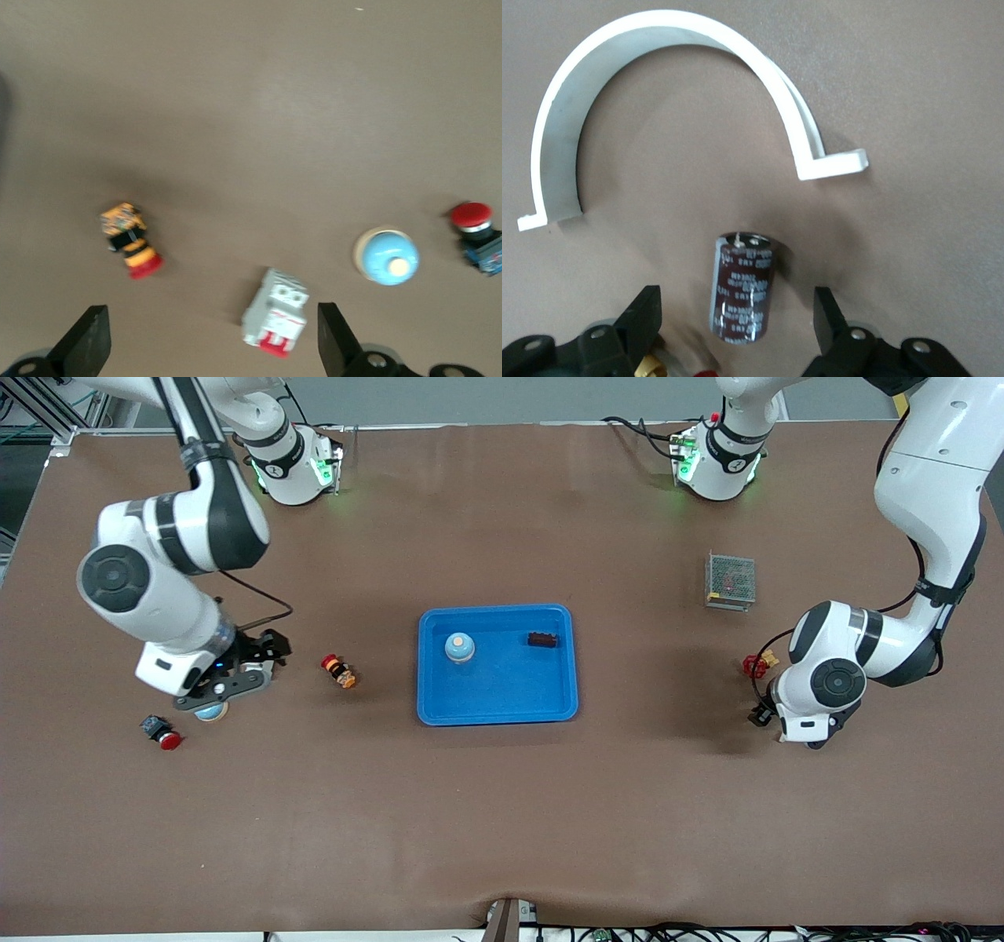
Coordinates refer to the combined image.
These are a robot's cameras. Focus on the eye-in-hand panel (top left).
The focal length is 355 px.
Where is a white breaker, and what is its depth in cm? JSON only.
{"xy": [278, 313], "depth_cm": 35.0}
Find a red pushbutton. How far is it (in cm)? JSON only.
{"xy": [477, 234], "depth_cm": 37.9}
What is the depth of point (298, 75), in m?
0.365
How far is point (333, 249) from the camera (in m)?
0.405
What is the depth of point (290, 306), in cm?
36.3
